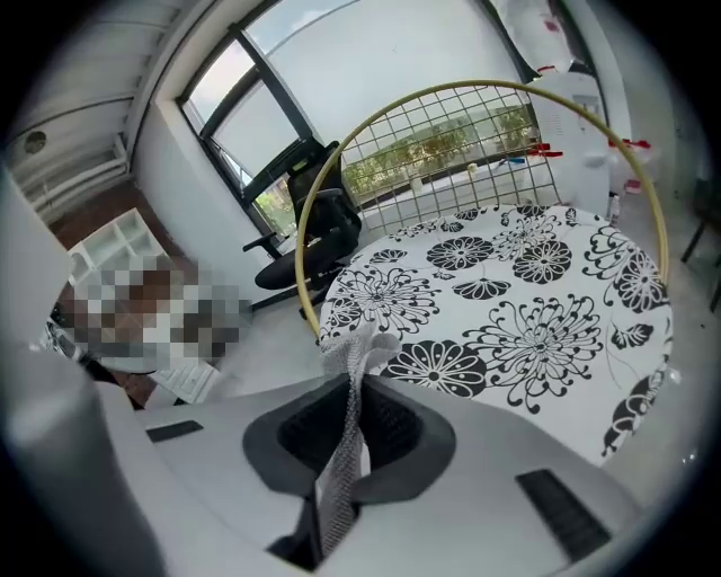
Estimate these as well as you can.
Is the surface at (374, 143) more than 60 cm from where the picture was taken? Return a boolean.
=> True
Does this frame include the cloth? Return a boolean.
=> True
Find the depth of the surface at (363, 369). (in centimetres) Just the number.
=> 10.2
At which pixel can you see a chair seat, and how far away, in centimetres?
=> (306, 262), 63.9 cm
